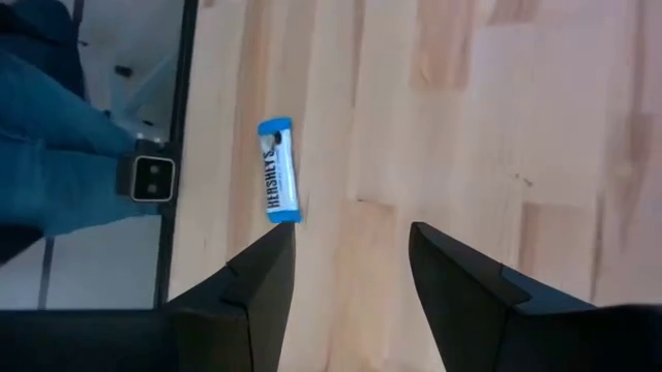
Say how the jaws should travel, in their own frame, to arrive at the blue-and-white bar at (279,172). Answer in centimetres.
left: 5.5 / down: 4.1 / forward: 19.0
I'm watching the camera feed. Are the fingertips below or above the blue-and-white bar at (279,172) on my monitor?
Below
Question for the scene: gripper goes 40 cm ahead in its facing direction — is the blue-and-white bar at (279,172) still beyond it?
Nope
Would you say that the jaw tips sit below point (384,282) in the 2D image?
Nope
